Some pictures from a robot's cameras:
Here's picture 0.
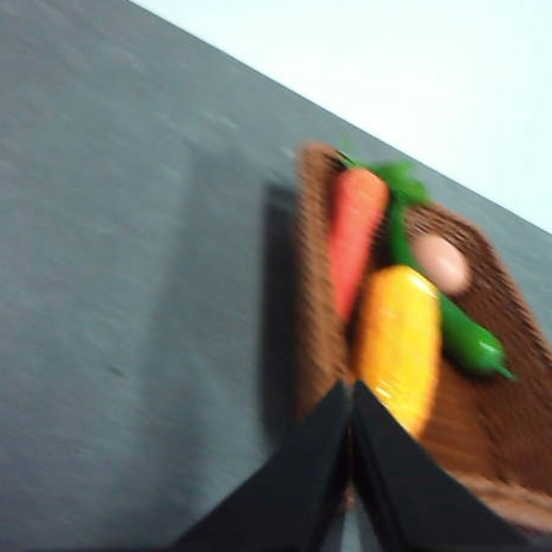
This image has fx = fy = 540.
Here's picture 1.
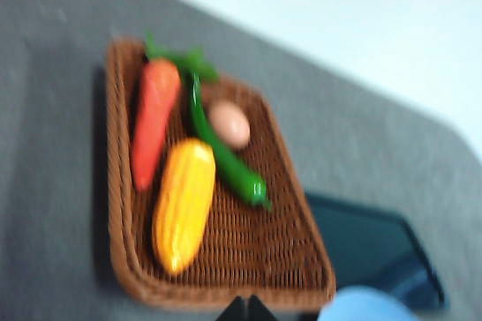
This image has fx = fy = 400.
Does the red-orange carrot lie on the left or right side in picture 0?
right

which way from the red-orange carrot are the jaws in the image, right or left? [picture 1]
right

